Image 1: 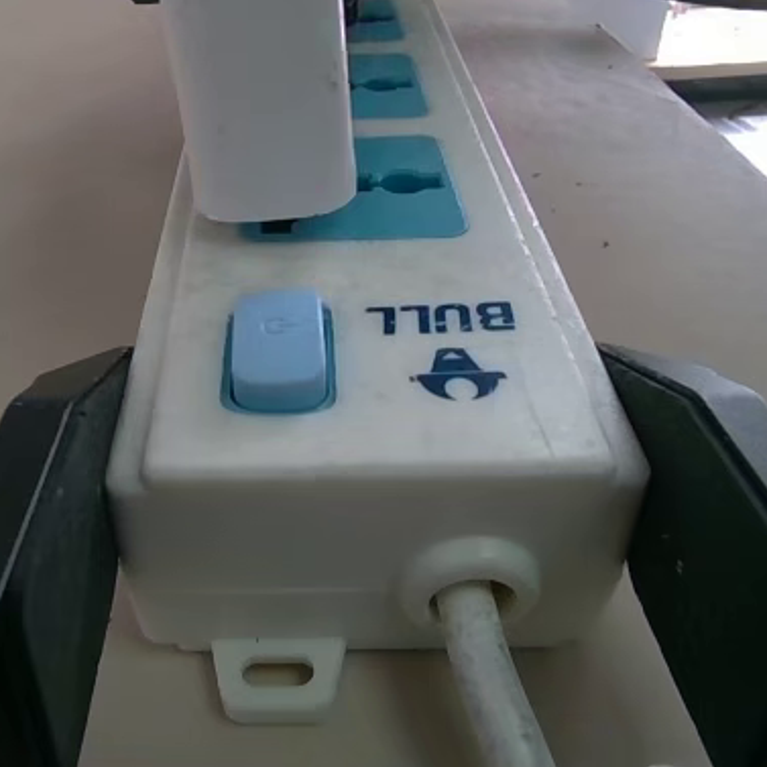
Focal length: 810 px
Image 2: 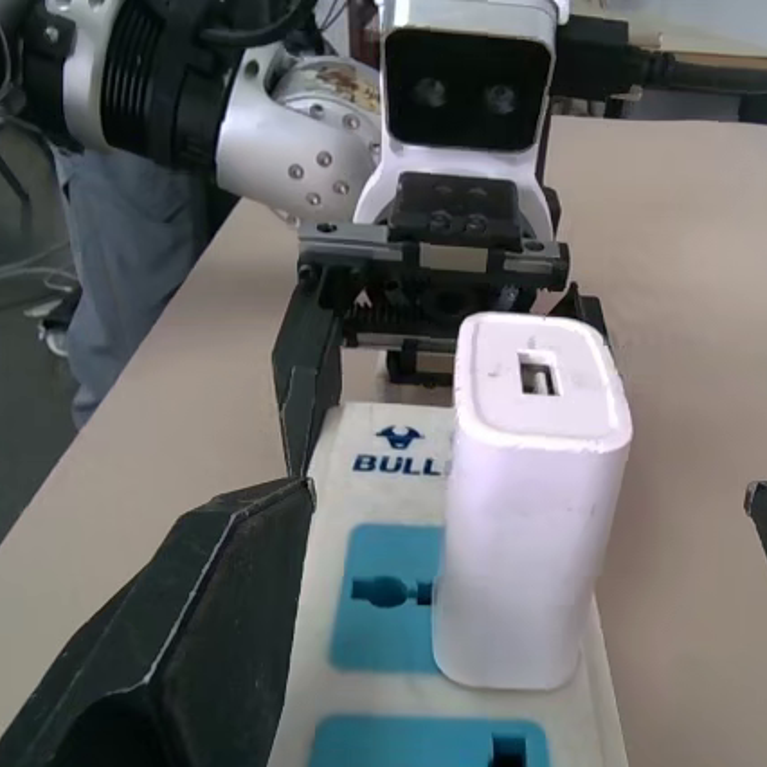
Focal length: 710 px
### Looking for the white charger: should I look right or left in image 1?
left

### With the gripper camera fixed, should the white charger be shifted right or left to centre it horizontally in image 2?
left

